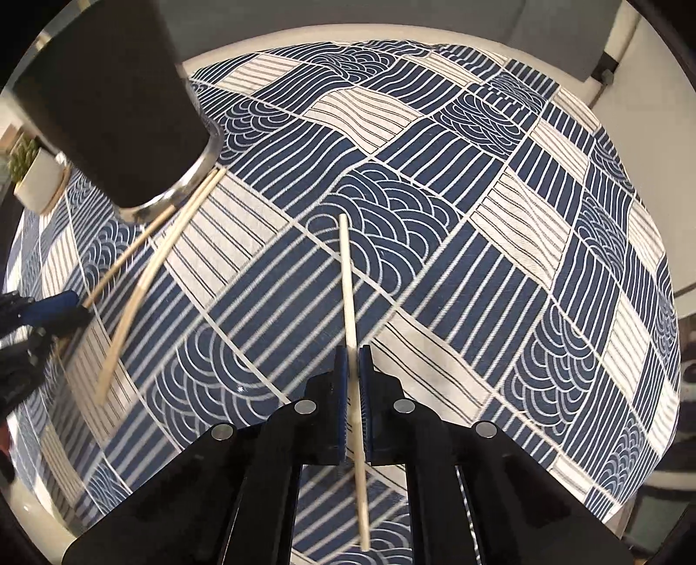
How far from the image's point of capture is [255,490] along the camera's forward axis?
4.7 cm

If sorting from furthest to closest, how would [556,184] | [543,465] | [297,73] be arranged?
1. [297,73]
2. [556,184]
3. [543,465]

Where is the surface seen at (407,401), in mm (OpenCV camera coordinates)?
(20, 37, 80)

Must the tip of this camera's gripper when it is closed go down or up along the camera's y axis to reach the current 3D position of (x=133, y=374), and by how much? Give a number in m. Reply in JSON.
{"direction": "down", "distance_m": 0.019}

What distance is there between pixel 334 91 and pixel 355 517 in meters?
0.312

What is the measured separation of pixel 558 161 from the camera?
177mm

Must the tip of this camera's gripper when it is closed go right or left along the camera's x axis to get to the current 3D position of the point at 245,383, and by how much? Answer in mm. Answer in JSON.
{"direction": "left", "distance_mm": 54}

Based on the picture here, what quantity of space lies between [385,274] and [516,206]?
113 mm

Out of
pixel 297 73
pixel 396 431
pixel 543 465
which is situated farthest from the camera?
pixel 297 73

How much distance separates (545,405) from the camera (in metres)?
0.120

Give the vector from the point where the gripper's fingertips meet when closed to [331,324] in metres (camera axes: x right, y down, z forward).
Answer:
(-0.009, -0.019, 0.006)

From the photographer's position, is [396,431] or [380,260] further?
[380,260]

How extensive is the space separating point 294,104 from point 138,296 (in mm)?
195

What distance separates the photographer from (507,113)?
0.190 metres

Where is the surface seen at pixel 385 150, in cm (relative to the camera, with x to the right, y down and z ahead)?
(2.7, -9.8, 16.9)

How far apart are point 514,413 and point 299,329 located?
0.132 meters

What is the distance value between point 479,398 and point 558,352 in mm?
67

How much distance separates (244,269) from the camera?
14.5cm

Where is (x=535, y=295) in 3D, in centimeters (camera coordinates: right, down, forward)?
(12.0, 0.4, 13.9)

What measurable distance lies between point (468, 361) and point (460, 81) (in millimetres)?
279

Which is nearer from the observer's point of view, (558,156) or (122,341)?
(122,341)

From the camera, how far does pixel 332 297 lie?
0.140 m

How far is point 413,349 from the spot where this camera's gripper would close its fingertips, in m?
0.033

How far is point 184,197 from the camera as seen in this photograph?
160mm

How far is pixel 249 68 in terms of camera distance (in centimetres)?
21.4

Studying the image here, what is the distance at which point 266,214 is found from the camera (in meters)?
0.155

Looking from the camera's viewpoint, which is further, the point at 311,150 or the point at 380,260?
the point at 311,150
